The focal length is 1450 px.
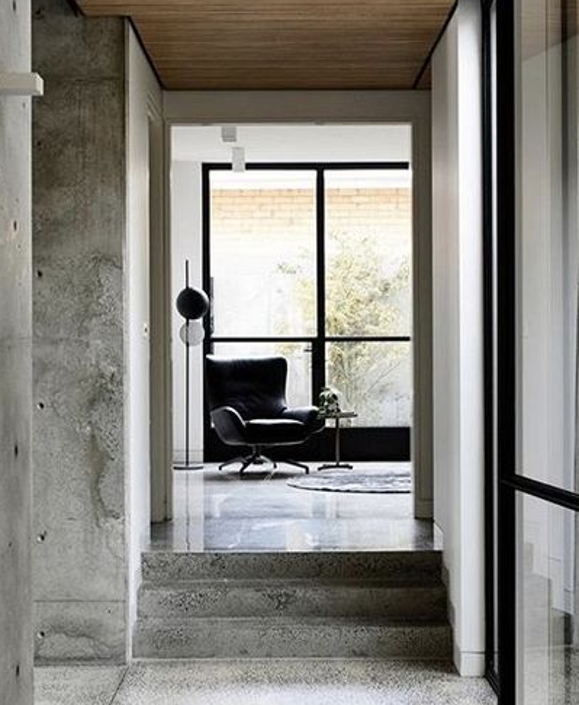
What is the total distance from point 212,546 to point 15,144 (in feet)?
12.9

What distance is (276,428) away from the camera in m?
11.8

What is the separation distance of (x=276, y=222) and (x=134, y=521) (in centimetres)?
705

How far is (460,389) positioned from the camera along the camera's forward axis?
6.10 metres

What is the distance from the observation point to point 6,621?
3.49 m

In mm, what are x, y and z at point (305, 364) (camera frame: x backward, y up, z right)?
(-13379, -115, 147)

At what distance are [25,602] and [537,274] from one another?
1.56 m

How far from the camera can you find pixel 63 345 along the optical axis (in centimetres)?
650

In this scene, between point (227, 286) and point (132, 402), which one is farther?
point (227, 286)

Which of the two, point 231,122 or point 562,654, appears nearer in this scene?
point 562,654

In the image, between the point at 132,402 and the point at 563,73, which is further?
the point at 132,402

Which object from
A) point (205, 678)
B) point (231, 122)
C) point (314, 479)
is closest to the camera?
point (205, 678)

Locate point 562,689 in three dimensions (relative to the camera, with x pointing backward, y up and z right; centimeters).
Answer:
(-352, -83, 67)

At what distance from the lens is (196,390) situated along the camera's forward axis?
1319 cm

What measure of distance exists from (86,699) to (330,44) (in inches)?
131

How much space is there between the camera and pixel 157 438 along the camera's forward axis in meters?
8.45

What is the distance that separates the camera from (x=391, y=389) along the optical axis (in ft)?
44.0

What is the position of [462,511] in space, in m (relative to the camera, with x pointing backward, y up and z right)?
(-6.08, -0.67, 0.73)

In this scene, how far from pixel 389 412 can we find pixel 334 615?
6.81 meters

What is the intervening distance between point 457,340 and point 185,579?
1845 mm

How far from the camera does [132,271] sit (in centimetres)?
678

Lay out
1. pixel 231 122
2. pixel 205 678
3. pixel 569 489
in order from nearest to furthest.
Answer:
1. pixel 569 489
2. pixel 205 678
3. pixel 231 122

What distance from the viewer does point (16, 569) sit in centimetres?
363
